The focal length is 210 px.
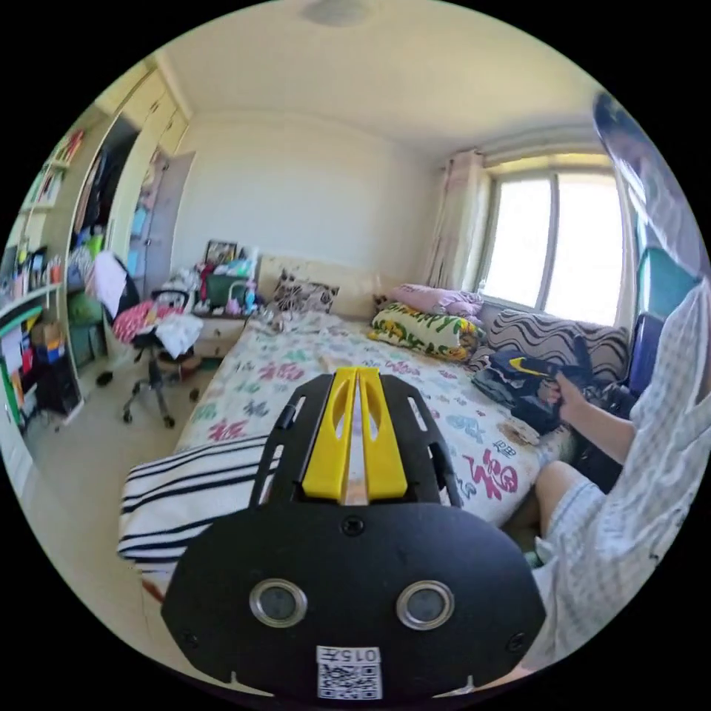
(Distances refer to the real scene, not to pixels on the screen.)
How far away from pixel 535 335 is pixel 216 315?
92.79 inches

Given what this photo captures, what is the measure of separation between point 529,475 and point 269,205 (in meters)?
2.734

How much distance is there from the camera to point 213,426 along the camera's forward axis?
18.75 inches

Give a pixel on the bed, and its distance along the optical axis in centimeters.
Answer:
[441, 391], 95.0 centimeters

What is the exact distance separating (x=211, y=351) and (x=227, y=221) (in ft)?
4.381

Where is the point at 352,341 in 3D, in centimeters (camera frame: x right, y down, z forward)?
(-4.7, -16.3, 149.5)

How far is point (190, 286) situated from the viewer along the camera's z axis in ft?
4.264

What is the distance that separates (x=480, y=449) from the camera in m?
0.573

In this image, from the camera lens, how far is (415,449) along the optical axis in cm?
7.3

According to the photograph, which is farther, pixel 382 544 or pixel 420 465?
pixel 420 465

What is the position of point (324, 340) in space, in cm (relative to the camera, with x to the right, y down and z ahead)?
(-23.2, -16.0, 140.8)

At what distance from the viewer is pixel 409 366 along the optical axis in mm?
1194

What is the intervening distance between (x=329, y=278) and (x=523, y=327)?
1.819 meters

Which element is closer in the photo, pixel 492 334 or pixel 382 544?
pixel 382 544

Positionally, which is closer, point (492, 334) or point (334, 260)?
point (492, 334)

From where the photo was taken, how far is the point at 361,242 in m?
2.100

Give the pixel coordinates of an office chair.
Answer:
[152,334]

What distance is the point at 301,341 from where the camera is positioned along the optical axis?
130.6 cm

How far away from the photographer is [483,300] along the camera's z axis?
1582 millimetres
